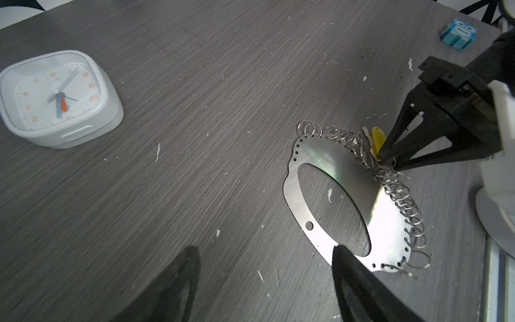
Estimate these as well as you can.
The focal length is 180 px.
The forward offset of the yellow tag at (378, 139) from the gripper's fingertips along the approach axis is 0.171 m.
The white clock at (55, 97) is located 0.270 m from the end effector's fingertips.
The side offset from the fingertips to the yellow tag at (378, 139) works out to 0.164 m to the right.
